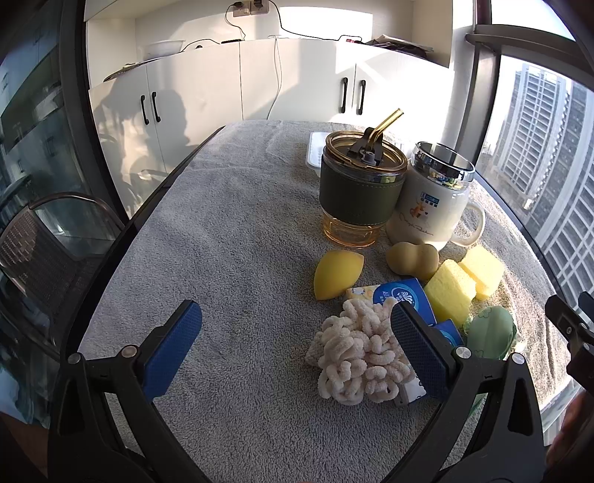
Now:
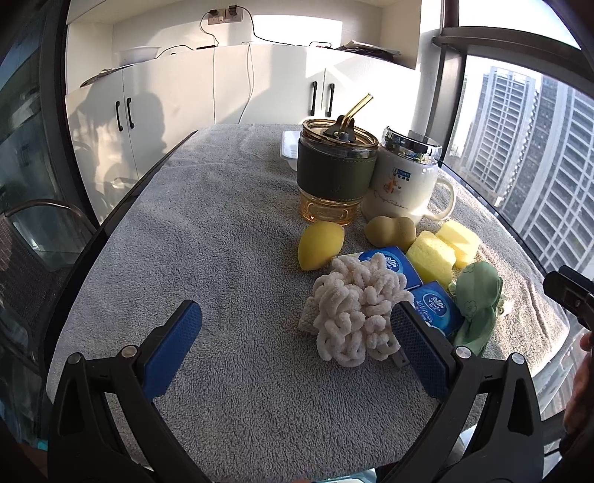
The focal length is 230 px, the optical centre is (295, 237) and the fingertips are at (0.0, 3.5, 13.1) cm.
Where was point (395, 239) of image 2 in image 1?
[416, 268]
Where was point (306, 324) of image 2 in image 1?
[311, 359]
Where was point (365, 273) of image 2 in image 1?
[374, 321]
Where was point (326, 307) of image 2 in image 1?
[330, 353]
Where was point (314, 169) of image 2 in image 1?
[336, 192]
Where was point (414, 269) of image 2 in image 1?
[430, 307]
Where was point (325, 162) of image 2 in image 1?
[348, 186]
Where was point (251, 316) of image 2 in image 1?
[261, 344]
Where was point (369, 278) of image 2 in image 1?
[377, 327]
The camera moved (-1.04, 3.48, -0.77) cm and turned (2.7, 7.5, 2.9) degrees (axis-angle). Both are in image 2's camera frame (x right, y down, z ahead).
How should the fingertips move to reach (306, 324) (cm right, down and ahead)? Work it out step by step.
Same point in image 1: (311, 359)
Lens distortion: too large to triangulate
Estimated depth ≈ 15.6 cm
Right of the camera ≈ 0.8 cm
Down from the camera ≈ 6.2 cm
From the fingertips = (right, down, depth) - fingertips = (0.8, 6.2, 15.6) - (0.0, 3.5, 13.1) = (0.8, 2.7, 2.5) cm
Between the fingers? no
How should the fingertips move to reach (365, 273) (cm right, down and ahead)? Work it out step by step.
Same point in image 1: (374, 321)
Lens distortion: too large to triangulate
Estimated depth ≈ 14.4 cm
Right of the camera ≈ 4.6 cm
Down from the camera ≈ 2.3 cm
From the fingertips = (right, down, depth) - fingertips = (4.6, 2.3, 14.4) - (0.0, 3.5, 13.1) = (4.6, -1.2, 1.3) cm
Between the fingers? no
